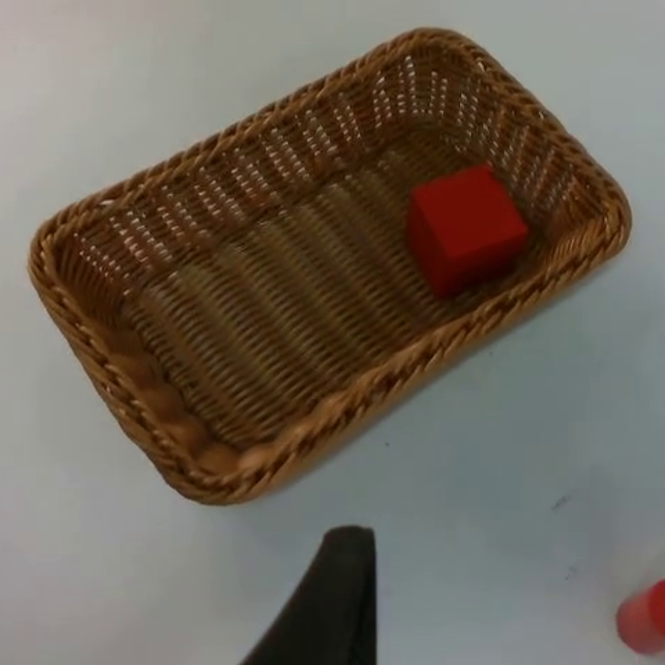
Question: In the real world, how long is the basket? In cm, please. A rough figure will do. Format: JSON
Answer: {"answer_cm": 30}

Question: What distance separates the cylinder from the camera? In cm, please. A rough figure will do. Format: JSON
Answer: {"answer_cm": 38}

